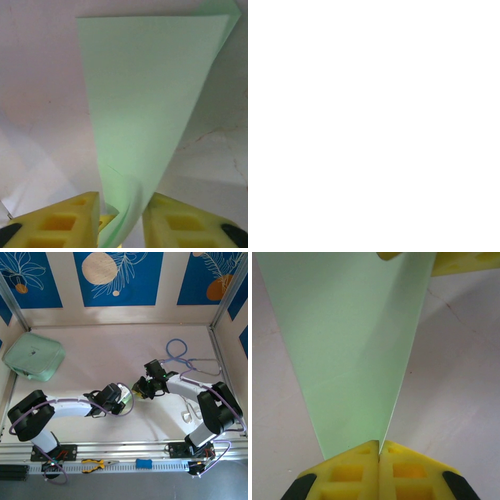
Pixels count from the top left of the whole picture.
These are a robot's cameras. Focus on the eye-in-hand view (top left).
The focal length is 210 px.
**In the image from the wrist camera, what shift lines the gripper up on the sheet at (145, 90), in inches?**
Right 0.5 inches; up 1.6 inches.

